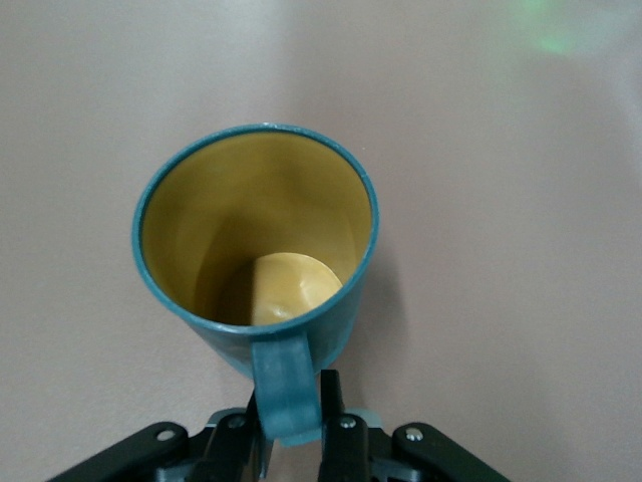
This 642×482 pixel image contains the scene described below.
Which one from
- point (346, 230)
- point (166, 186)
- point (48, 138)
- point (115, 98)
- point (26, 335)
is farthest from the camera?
point (115, 98)

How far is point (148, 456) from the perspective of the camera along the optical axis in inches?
3.95

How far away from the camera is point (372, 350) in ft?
0.657

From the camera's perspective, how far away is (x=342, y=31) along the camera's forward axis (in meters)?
0.363

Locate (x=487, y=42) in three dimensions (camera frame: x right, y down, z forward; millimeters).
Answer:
(153, -190, 362)

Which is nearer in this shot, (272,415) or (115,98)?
(272,415)

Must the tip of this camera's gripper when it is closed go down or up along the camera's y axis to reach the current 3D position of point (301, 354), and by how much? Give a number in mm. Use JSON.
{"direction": "up", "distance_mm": 30}

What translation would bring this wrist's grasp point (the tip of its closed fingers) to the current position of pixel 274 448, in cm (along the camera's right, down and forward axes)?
(-1.2, 2.9, 0.9)

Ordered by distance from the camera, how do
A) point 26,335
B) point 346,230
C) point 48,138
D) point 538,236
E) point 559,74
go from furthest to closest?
1. point 559,74
2. point 48,138
3. point 538,236
4. point 26,335
5. point 346,230

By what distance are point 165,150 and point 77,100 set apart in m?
0.093

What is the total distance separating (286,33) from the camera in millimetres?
359

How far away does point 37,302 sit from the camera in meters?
0.207

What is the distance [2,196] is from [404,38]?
342 millimetres

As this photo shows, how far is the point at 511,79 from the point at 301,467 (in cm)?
33.7

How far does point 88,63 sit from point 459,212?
1.056ft

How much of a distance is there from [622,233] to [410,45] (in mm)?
233

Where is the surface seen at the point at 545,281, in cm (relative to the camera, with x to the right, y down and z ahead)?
(13.0, 2.1, 22.7)

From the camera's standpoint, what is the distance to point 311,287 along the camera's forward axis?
208 mm

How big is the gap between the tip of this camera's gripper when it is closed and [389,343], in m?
0.060

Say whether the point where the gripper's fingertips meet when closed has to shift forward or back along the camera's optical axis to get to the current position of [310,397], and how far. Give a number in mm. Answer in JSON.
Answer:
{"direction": "back", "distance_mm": 50}

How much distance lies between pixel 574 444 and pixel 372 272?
12.6 centimetres

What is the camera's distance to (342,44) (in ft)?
1.151

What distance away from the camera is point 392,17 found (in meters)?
0.379

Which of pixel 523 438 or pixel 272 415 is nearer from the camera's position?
pixel 272 415

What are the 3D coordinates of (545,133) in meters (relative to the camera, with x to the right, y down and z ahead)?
(0.171, -0.087, 0.298)

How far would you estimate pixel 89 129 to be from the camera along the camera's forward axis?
28.1 cm
